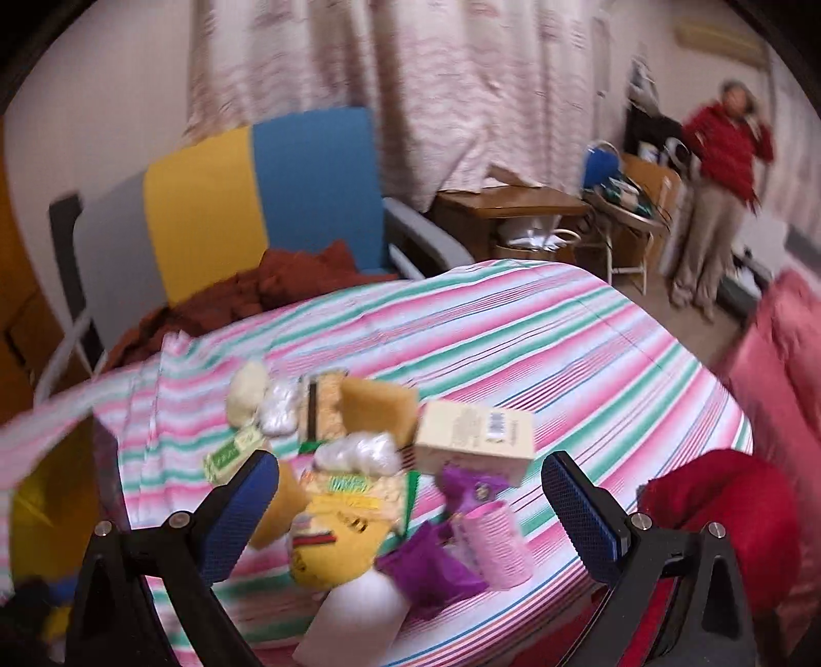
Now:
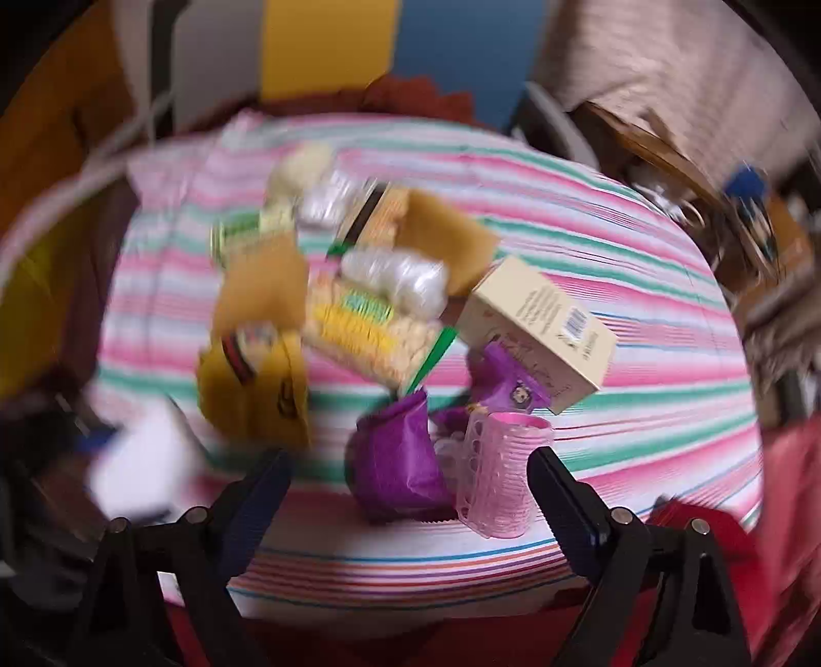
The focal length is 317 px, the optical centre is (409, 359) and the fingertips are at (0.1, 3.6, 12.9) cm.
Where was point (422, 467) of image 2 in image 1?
[452, 567]
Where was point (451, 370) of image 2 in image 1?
[428, 498]
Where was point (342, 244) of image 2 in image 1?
[307, 442]
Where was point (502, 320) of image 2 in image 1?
[444, 452]
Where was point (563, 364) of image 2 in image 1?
[500, 457]
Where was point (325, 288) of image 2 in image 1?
[312, 482]
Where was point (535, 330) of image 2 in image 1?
[469, 446]
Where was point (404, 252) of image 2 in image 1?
[356, 436]
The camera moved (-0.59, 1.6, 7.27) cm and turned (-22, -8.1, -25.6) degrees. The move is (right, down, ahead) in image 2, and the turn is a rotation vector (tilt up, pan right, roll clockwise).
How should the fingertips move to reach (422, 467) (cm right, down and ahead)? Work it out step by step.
Match in image 1: (452, 567)
Lens distortion: too large to triangulate
Depth ~ 14.2 cm
Right of the camera ~ 0.6 cm
Down from the camera ~ 5.0 cm
From the fingertips = (right, down, depth) - fingertips = (0.6, 5.0, 14.2) - (0.1, 3.6, 12.9) = (0.5, 1.4, 1.3) cm
Would the fingertips close on that exact spot? maybe
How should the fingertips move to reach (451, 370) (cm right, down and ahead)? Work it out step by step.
Match in image 1: (428, 498)
Lens distortion: too large to triangulate
Depth ~ 21.1 cm
Right of the camera = (x - centre x) * depth / focal length = (451 - 409) * 21.1 / 317 = 2.8 cm
Down from the camera = (y - centre y) * depth / focal length = (370 - 359) * 21.1 / 317 = 0.7 cm
From the fingertips = (right, down, depth) - fingertips = (2.8, 0.7, 21.1) - (0.1, 3.6, 12.9) = (2.7, -2.9, 8.2) cm
Would the fingertips close on that exact spot? no
